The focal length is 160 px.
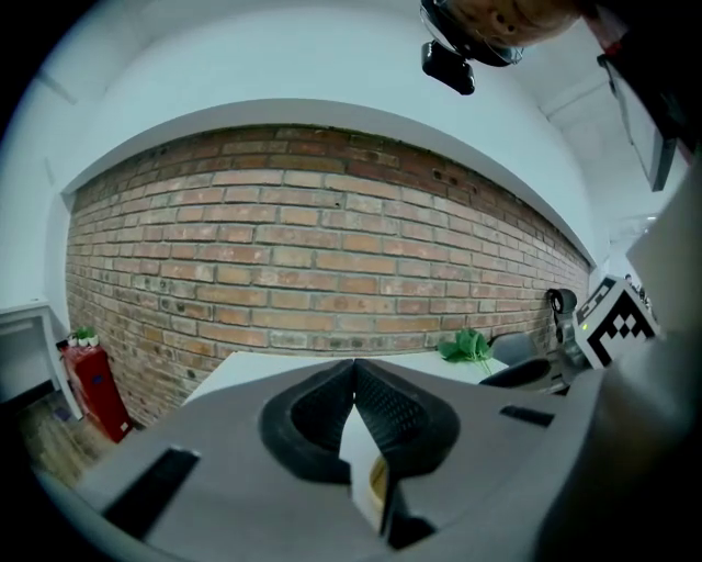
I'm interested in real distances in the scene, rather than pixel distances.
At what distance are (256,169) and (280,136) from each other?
0.137 metres

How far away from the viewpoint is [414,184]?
1.558 feet

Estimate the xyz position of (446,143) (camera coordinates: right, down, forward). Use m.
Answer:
(0.290, -0.422, 0.380)

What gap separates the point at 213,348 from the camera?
391mm

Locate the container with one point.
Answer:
[375,484]

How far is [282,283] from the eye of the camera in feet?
1.386

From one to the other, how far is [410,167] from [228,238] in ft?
1.974

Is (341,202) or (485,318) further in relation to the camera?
(485,318)

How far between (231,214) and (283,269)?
8.82 inches

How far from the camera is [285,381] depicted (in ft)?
0.242

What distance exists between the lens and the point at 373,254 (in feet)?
1.521

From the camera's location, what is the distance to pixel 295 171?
0.414 m

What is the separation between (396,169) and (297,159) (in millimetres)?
306

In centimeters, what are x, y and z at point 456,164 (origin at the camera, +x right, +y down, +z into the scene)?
(40.5, -45.2, 50.1)

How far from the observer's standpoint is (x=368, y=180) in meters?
0.450

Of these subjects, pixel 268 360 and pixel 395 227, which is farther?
pixel 395 227

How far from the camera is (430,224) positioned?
490 millimetres

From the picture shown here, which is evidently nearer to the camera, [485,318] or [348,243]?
[348,243]
